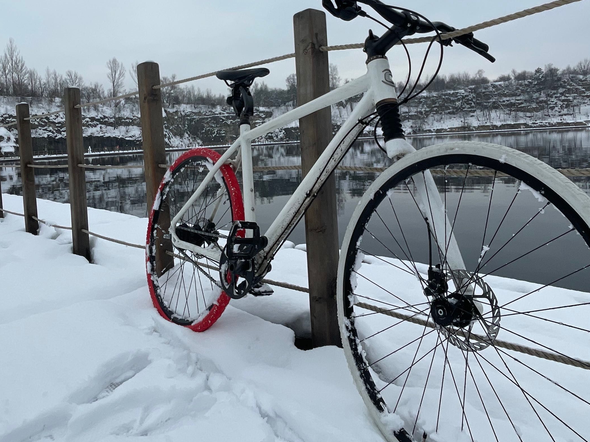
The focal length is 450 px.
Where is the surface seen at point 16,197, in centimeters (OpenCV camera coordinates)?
(-421, -38, 667)

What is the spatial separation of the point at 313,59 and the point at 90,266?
6.42 ft

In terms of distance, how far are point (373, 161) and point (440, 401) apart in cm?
292

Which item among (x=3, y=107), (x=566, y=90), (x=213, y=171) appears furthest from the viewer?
(x=3, y=107)

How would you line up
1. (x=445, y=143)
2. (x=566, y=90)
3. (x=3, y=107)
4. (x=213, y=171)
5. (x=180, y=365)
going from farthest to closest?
(x=3, y=107) > (x=566, y=90) > (x=213, y=171) > (x=180, y=365) > (x=445, y=143)

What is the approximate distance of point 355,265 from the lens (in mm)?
1284

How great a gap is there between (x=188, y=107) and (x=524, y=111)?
130 inches

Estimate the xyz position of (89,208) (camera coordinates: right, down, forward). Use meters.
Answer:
(-3.23, -0.24, 7.00)

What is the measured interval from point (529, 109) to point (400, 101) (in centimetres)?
152

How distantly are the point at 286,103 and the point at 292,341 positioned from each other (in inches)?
40.5

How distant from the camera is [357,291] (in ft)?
8.09

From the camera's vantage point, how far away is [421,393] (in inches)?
53.5

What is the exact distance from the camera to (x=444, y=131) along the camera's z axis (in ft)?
5.36

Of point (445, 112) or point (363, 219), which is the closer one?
point (363, 219)

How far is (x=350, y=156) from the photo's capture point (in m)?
1.58

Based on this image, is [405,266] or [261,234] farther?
[405,266]

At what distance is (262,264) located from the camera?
5.47 feet

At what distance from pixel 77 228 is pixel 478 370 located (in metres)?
2.52

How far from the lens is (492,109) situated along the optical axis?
269 centimetres

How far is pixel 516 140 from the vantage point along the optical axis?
212 centimetres

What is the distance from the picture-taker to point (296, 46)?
1609mm

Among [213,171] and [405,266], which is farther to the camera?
[405,266]

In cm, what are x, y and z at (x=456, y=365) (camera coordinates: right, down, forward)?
(56, 49, 169)
